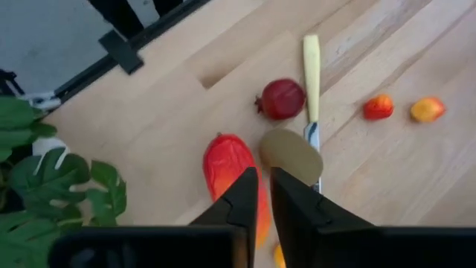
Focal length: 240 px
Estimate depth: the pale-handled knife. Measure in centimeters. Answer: 28.4 cm
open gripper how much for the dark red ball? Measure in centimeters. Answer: 5.7 cm
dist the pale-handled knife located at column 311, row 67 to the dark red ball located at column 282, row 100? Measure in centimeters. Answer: 7.2 cm
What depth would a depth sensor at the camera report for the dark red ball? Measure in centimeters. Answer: 24.5 cm
